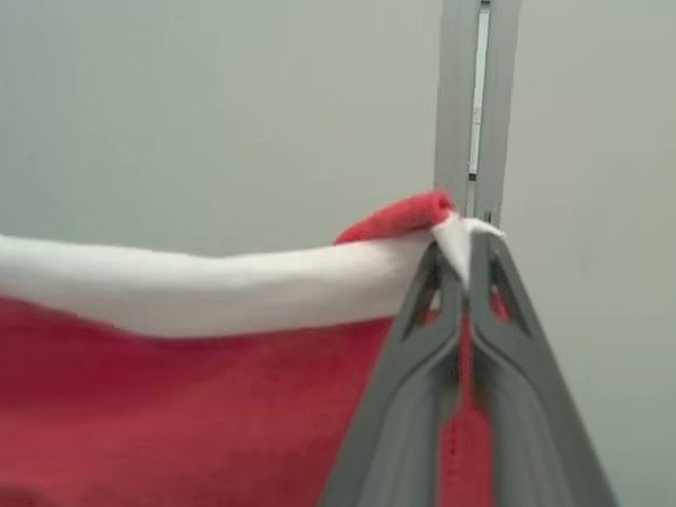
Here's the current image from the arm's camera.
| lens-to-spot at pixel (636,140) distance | 439 millimetres. |
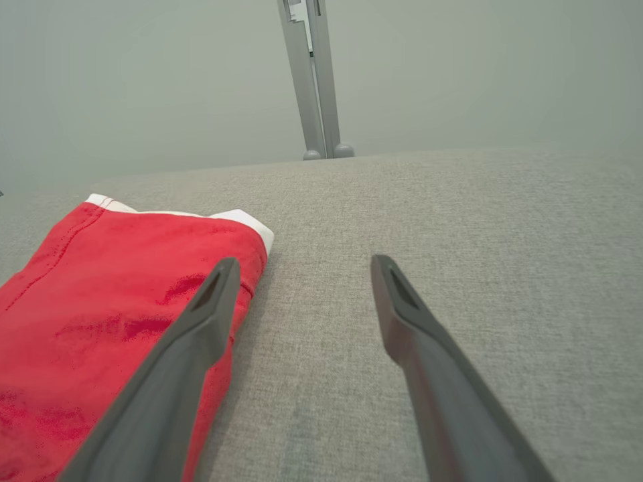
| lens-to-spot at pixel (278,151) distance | 700 millimetres. |
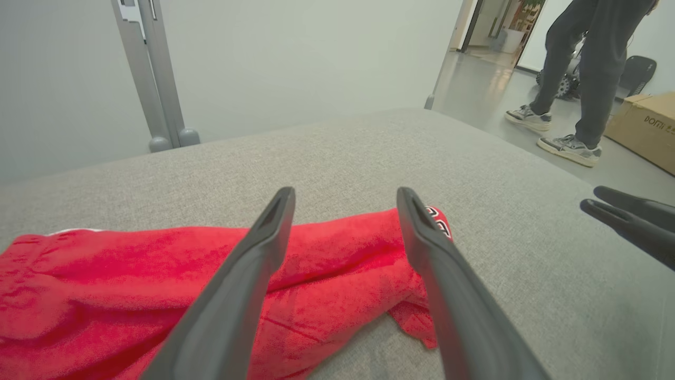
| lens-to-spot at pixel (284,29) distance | 614 millimetres. |
